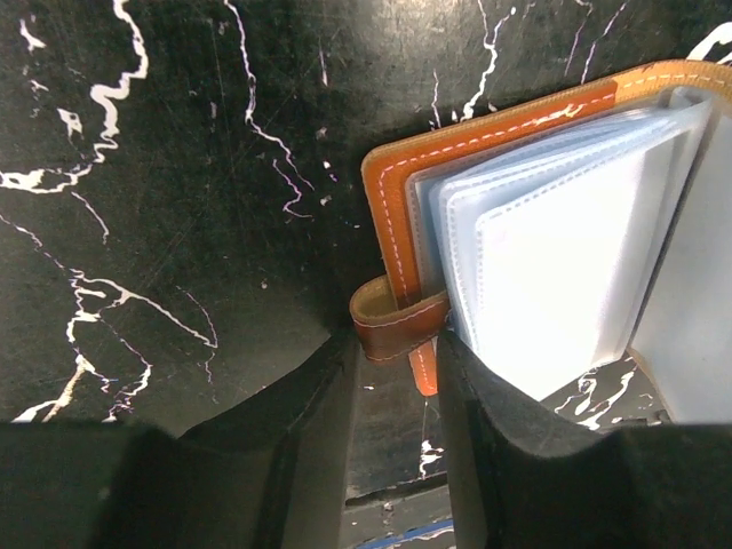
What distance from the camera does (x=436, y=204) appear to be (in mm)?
105

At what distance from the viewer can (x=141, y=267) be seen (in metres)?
0.114

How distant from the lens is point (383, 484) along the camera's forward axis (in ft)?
0.804

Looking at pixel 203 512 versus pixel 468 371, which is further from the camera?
pixel 468 371

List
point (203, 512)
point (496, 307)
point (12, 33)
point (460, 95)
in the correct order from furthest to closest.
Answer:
point (496, 307)
point (460, 95)
point (12, 33)
point (203, 512)

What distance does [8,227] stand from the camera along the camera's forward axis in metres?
0.100

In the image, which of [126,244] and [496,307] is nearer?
[126,244]

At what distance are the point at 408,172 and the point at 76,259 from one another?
0.239 feet

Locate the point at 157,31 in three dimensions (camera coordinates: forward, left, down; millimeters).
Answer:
(81, 33, -39)

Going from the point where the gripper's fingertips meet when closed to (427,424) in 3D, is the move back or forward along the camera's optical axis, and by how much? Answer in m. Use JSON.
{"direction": "forward", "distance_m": 0.058}

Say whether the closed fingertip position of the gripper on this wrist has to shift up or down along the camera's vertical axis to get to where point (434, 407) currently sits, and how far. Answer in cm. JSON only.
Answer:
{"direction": "down", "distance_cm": 3.4}

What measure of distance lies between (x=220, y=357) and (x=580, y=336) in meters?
0.110

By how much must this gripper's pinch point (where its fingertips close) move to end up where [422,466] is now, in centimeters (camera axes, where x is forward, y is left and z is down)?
(8.9, -1.9, 7.4)

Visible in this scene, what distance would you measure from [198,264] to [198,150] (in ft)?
0.099

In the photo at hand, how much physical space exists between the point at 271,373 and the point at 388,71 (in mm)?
98

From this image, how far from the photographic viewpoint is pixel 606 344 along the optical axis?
16.1cm

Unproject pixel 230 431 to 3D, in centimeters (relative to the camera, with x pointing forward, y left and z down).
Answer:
(7.4, 2.0, 2.3)

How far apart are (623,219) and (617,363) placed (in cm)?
11.3

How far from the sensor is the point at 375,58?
0.091 metres

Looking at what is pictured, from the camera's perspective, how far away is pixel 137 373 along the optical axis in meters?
0.140

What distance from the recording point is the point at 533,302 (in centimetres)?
13.3

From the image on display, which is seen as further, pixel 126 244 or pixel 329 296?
pixel 329 296

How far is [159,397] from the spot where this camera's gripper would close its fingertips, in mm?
72

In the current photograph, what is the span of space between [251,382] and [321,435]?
0.249 ft

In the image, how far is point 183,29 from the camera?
3.20 inches

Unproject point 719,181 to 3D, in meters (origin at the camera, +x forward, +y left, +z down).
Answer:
(0.104, -0.079, -0.021)

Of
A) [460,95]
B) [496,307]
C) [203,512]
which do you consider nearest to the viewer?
[203,512]
